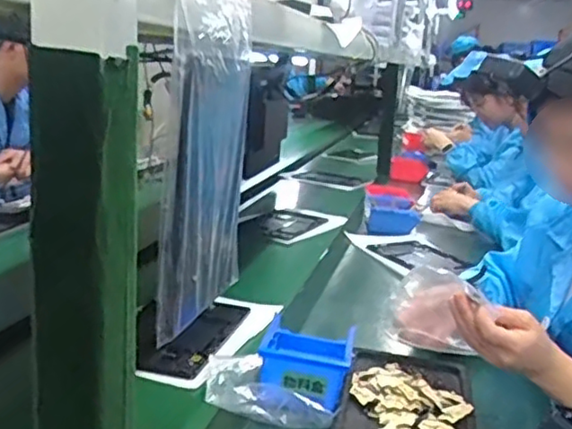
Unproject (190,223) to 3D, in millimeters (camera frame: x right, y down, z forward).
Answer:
(-79, 8, 547)

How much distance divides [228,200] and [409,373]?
348mm

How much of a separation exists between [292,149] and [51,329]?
2.461 metres

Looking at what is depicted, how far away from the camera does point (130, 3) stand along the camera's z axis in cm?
35.0

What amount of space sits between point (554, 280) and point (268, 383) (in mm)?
443

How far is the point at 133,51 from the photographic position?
1.160ft

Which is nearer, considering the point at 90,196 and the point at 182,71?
the point at 90,196

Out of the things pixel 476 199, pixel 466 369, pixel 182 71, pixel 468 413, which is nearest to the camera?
pixel 182 71

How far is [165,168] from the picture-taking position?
509 mm

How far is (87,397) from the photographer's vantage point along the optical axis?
1.227 feet

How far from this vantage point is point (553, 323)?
0.875 m

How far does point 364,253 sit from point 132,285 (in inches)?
39.40

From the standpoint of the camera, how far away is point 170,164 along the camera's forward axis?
1.672ft

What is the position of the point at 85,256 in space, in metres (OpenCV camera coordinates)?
(-0.105, 0.022, 0.349)

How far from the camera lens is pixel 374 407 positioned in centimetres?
73.0

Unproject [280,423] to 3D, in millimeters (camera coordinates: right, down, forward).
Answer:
(-5, 224, 699)

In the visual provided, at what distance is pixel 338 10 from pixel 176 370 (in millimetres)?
1198

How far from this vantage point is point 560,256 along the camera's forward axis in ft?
2.910

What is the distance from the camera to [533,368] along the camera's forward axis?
27.22 inches

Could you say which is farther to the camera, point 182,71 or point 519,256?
point 519,256

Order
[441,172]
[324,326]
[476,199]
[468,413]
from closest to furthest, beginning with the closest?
[468,413]
[324,326]
[476,199]
[441,172]

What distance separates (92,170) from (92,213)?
0.074 ft
